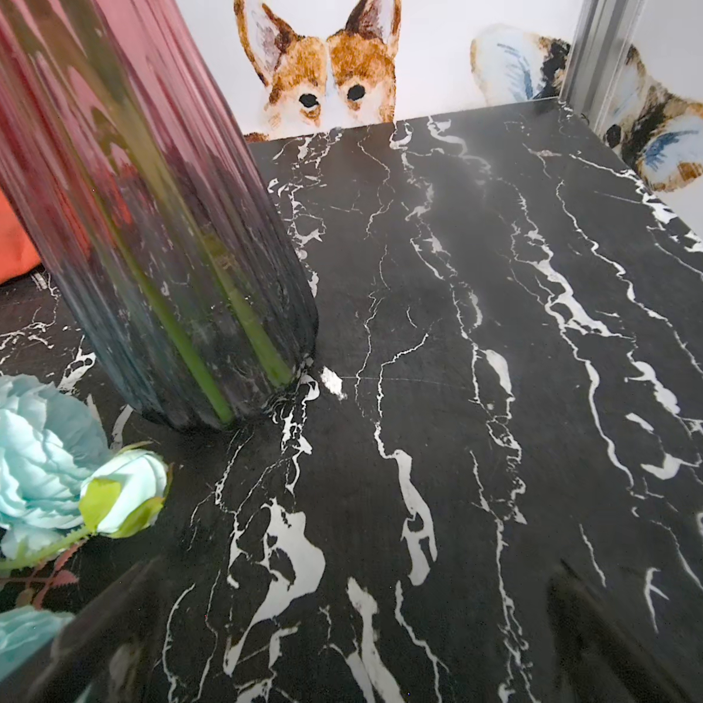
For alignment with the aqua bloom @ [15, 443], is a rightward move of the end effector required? No.
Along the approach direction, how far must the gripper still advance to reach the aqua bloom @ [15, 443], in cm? ~4.2cm.
